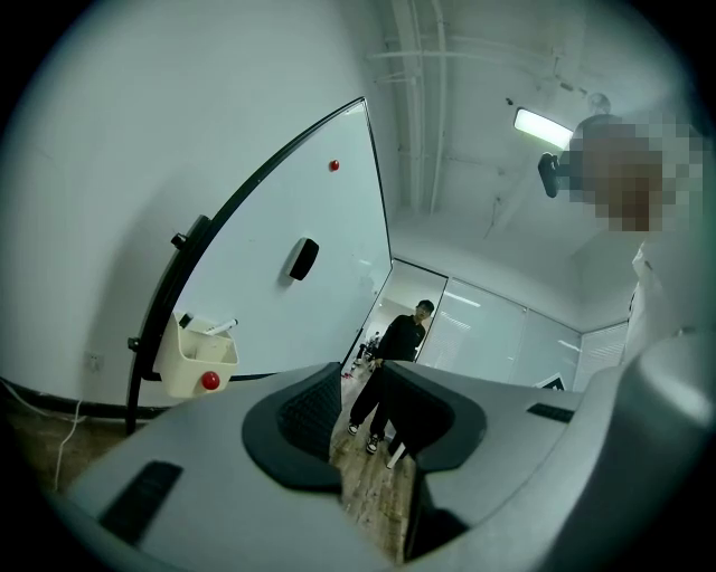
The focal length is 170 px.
how much deeper in the frame is point [490, 296] than point [263, 229]
Answer in a sentence. -> In this image, point [490, 296] is behind point [263, 229] by roughly 1.69 m.
Estimate depth: point [460, 247]. Answer in a sentence. -> From the viewpoint of this photo, point [460, 247] is 2.39 m away.
What's the z-distance of point [269, 318] from the camera? Answer in a sentence. -> From where the picture was taken, point [269, 318] is about 0.44 m away.
i need the depth for point [479, 240]
Answer in a sentence. -> The distance from the camera to point [479, 240] is 2.34 m.
